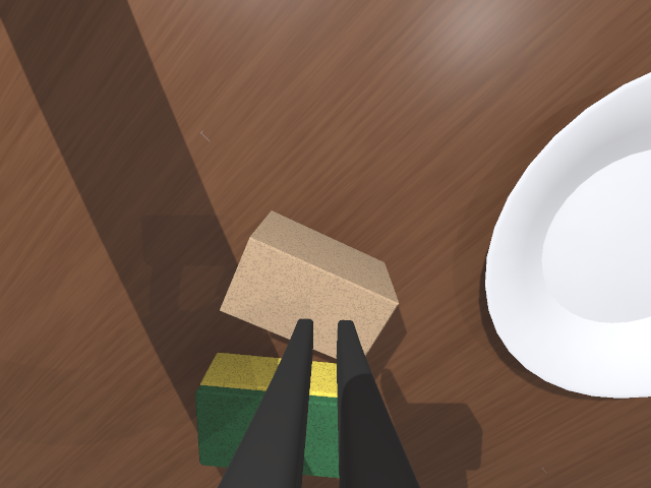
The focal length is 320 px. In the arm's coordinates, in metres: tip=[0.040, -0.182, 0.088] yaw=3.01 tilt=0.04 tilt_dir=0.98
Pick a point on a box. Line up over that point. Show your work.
Box: pixel (309, 285)
Where the gripper would land: (328, 281)
Error right in the picture ≈ -0.008 m
Error up in the picture ≈ -0.002 m
Picture right, in the arm's axes = (cos(yaw), sin(yaw)) = (cos(3.01), sin(3.01)) = (-0.991, 0.131)
Picture up, in the arm's axes = (-sin(yaw), cos(yaw)) = (-0.131, -0.991)
Move = error right * picture right + error up * picture up = -0.008 * (-0.991, 0.131) + (-0.002) * (-0.131, -0.991) = (0.008, 0.001) m
Target = tip + move = (0.040, -0.182) + (0.008, 0.001) = (0.048, -0.181) m
Distance to move = sqrt(0.008^2 + 0.001^2) = 0.008 m
Lined up to begin with (within 0.02 m)? 0.008 < 0.02, so yes
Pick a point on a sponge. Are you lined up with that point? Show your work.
Sponge: pixel (240, 399)
Where the gripper would land: (328, 281)
Error right in the picture ≈ -0.046 m
Error up in the picture ≈ -0.080 m
Picture right, in the arm's axes = (cos(yaw), sin(yaw)) = (cos(3.01), sin(3.01)) = (-0.991, 0.131)
Picture up, in the arm's axes = (-sin(yaw), cos(yaw)) = (-0.131, -0.991)
Move = error right * picture right + error up * picture up = -0.046 * (-0.991, 0.131) + (-0.080) * (-0.131, -0.991) = (0.056, 0.073) m
Target = tip + move = (0.040, -0.182) + (0.056, 0.073) = (0.096, -0.109) m
Distance to move = sqrt(0.056^2 + 0.073^2) = 0.092 m
Lined up (within 0.02 m)? 0.092 >= 0.02, so no
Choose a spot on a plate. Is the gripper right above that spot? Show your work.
Plate: pixel (581, 253)
Where the gripper would land: (328, 281)
Error right in the picture ≈ 0.135 m
Error up in the picture ≈ 0.002 m
Picture right, in the arm's axes = (cos(yaw), sin(yaw)) = (cos(3.01), sin(3.01)) = (-0.991, 0.131)
Picture up, in the arm's axes = (-sin(yaw), cos(yaw)) = (-0.131, -0.991)
Move = error right * picture right + error up * picture up = 0.135 * (-0.991, 0.131) + 0.002 * (-0.131, -0.991) = (-0.134, 0.016) m
Target = tip + move = (0.040, -0.182) + (-0.134, 0.016) = (-0.094, -0.166) m
Distance to move = sqrt((-0.134)^2 + 0.016^2) = 0.135 m
Lined up (within 0.02 m)? 0.135 >= 0.02, so no
